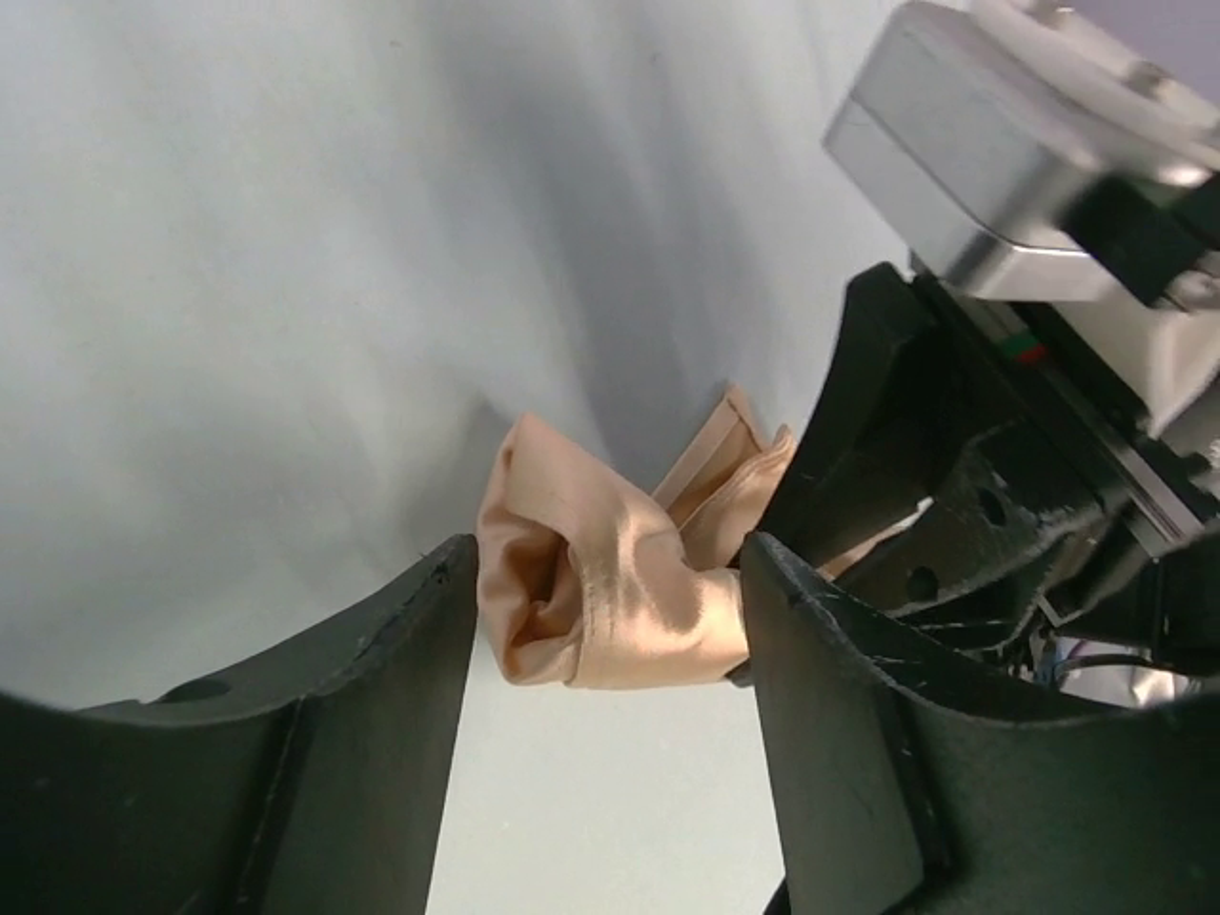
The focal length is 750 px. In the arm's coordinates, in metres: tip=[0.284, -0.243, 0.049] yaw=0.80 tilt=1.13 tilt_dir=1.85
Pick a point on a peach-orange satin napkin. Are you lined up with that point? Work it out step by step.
Peach-orange satin napkin: at (607, 589)
Spot straight below the gripper: (577, 549)
Gap right in the picture ≈ 0.006 m
Gap up in the picture ≈ -0.009 m
Picture right, in the arm's axes = (cos(yaw), sin(yaw)) = (cos(0.80), sin(0.80)) = (0.697, 0.717)
Picture up, in the arm's axes = (-sin(yaw), cos(yaw)) = (-0.717, 0.697)
Move = gap right * picture right + gap up * picture up = 0.006 * (0.697, 0.717) + (-0.009) * (-0.717, 0.697) = (0.011, -0.002) m
Goal = tip + move = (0.284, -0.243) + (0.011, -0.002) = (0.295, -0.245) m
Length of the move = sqrt(0.011^2 + (-0.002)^2) = 0.011 m
Lined up (within 0.02 m)? 0.011 < 0.02, so yes
